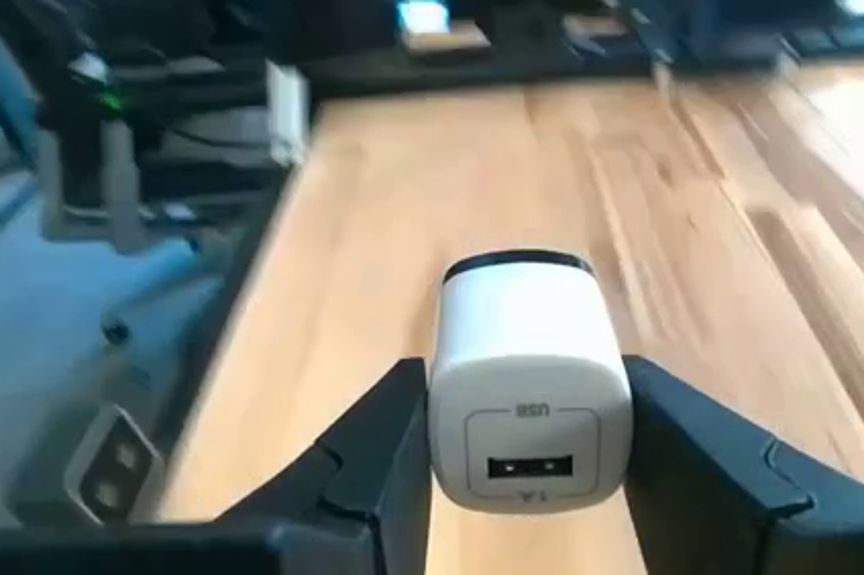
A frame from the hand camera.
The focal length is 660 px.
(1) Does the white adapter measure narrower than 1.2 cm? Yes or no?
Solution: No
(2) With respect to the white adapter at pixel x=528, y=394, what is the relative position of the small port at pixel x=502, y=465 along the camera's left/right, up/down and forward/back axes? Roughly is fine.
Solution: 0 cm left, 1 cm down, 0 cm forward
